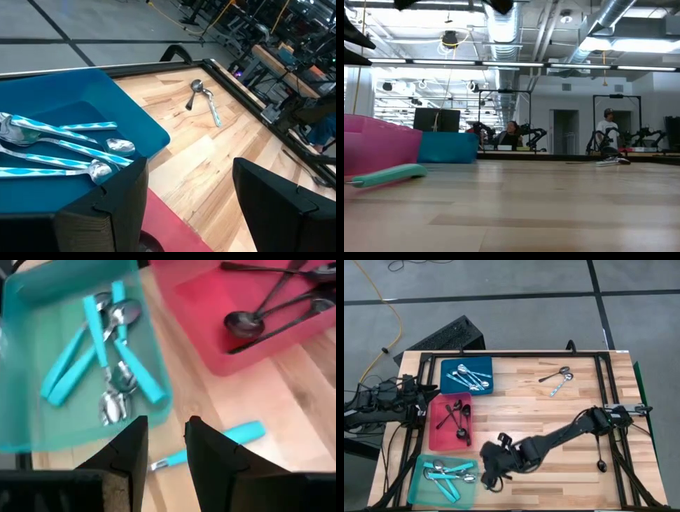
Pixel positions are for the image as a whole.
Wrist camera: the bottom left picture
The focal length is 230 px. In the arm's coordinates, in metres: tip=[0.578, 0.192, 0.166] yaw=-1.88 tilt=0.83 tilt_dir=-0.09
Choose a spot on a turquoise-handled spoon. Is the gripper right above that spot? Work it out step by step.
Turquoise-handled spoon: pixel (248, 432)
Going straight down, the gripper lands at: (186, 465)
Offset right in the picture ≈ 0.069 m
Offset up in the picture ≈ 0.030 m
Picture right, in the arm's axes = (cos(yaw), sin(yaw)) = (cos(-1.88), sin(-1.88)) = (-0.304, -0.953)
Picture up, in the arm's axes = (-sin(yaw), cos(yaw)) = (0.953, -0.304)
Move = offset right · picture right + offset up · picture up = 0.069 · (-0.304, -0.953) + 0.030 · (0.953, -0.304) = (0.008, -0.075) m
Goal = tip + move = (0.578, 0.192) + (0.008, -0.075) = (0.586, 0.117) m
Distance to move = √(0.008² + (-0.075)²) = 0.075 m
Lined up (within 0.02 m)? 0.075 ≥ 0.02, so no
